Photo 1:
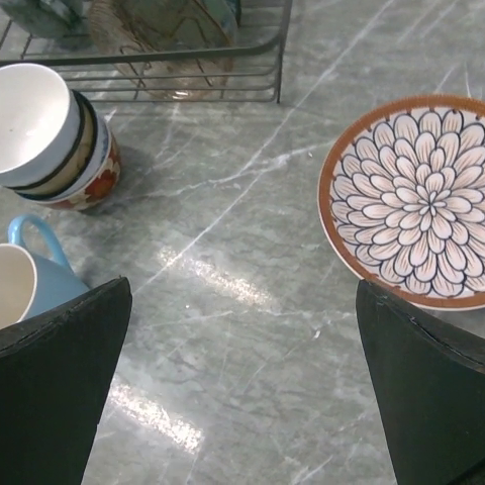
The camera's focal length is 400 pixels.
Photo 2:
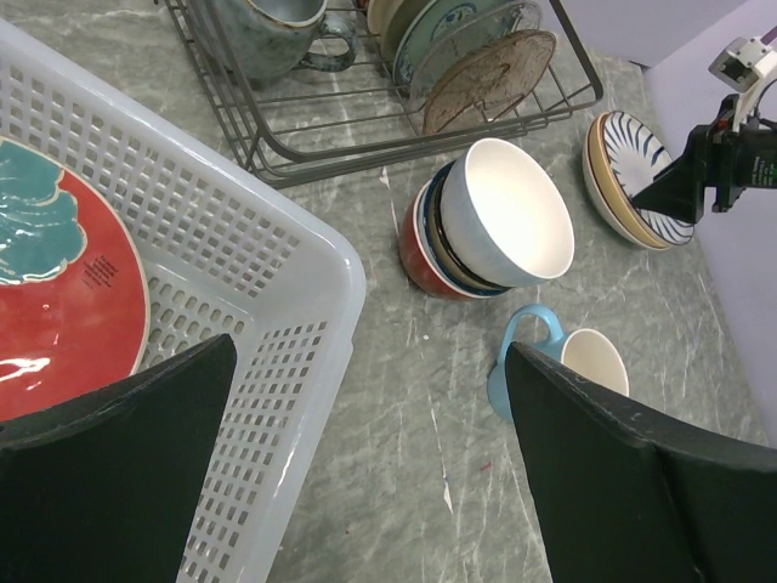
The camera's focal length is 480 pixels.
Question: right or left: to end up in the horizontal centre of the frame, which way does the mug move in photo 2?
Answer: Right

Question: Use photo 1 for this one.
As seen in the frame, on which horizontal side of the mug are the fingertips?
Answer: Right

